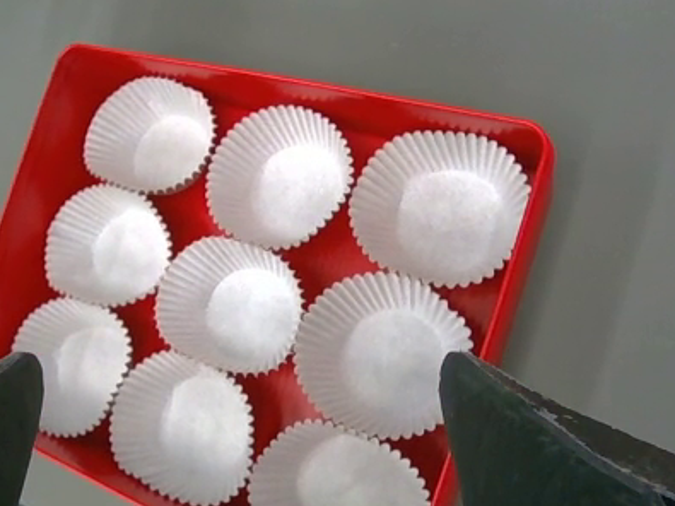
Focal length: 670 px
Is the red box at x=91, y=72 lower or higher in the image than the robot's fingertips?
higher
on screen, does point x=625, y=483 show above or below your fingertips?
below
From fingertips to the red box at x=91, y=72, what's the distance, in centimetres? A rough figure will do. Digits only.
26
